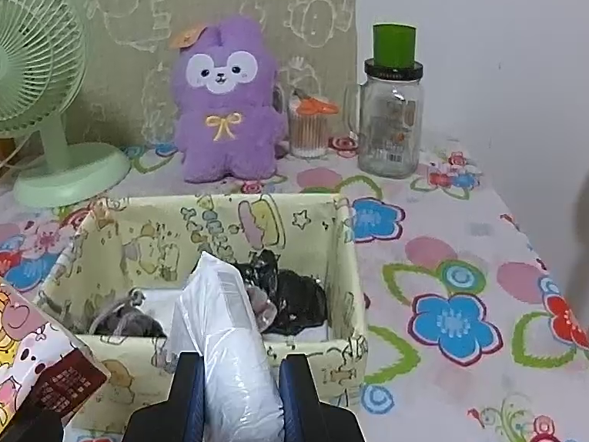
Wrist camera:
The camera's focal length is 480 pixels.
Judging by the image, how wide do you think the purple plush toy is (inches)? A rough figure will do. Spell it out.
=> five inches
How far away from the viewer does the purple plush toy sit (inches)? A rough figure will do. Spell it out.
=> twenty-two inches
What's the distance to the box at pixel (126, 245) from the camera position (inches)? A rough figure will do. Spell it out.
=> fifteen inches
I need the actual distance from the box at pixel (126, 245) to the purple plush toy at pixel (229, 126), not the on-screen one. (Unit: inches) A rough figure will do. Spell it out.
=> ten inches
